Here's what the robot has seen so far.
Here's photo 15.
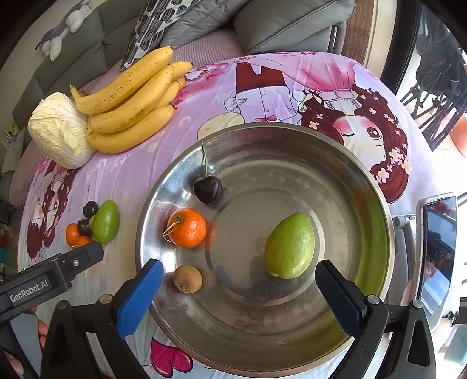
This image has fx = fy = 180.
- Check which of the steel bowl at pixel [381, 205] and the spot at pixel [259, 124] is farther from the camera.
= spot at pixel [259, 124]
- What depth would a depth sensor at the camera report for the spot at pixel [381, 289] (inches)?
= 3.7
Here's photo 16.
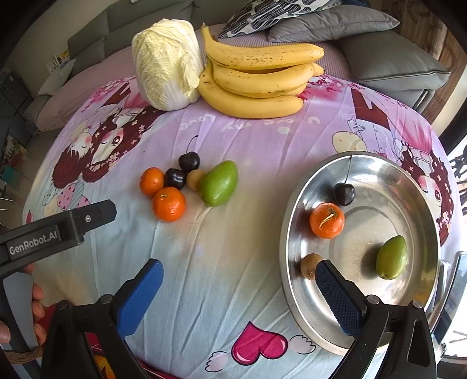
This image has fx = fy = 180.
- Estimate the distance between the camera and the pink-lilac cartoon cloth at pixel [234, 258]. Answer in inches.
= 7.1
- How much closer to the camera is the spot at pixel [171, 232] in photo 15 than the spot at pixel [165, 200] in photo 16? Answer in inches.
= 1.6
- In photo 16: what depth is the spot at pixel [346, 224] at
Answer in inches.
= 7.2
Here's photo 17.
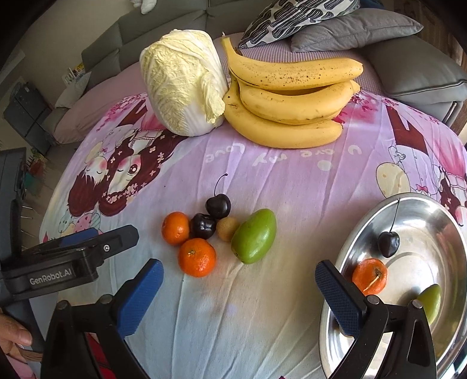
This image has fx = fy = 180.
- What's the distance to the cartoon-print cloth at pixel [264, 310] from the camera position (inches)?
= 5.8
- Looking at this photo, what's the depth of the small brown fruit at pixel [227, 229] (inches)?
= 7.2
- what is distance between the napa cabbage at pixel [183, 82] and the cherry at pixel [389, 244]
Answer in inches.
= 11.0
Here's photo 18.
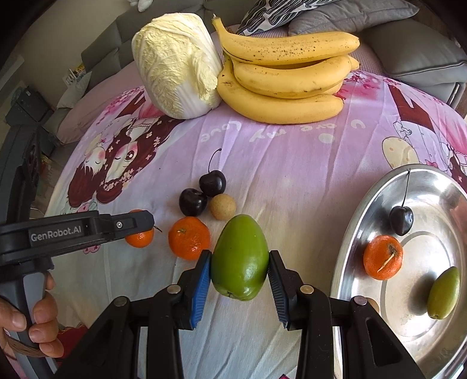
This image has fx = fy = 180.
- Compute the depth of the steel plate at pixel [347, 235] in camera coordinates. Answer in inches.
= 4.4
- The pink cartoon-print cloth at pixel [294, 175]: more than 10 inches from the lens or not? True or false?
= false
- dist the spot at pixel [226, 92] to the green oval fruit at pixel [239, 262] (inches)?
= 8.1
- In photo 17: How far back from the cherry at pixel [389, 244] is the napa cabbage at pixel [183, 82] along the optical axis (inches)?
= 1.9
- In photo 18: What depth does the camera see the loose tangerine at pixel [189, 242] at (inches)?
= 5.9
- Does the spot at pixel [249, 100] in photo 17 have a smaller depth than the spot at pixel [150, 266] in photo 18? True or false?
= false
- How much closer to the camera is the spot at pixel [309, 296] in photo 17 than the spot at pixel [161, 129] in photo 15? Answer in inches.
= 4.9
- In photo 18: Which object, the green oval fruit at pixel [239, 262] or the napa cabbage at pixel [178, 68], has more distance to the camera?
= napa cabbage
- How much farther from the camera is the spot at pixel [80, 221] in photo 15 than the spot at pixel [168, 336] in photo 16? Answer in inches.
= 2.2
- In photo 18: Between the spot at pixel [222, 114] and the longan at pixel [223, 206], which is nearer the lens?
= longan at pixel [223, 206]
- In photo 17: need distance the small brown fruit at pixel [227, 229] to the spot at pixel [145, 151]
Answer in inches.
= 8.9
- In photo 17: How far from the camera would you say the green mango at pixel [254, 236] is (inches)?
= 6.3
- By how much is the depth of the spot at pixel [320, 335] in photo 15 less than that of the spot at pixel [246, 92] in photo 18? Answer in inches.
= 4.1
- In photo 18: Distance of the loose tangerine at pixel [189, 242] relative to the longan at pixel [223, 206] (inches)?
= 1.8
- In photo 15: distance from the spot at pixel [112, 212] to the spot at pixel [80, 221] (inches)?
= 3.2
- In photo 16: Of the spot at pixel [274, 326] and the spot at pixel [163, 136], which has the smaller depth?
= spot at pixel [274, 326]
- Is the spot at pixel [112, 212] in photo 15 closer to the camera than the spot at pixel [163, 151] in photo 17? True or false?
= true
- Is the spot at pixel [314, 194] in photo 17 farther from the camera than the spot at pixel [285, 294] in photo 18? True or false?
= true
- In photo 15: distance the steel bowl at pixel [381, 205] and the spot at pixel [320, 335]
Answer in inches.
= 5.0
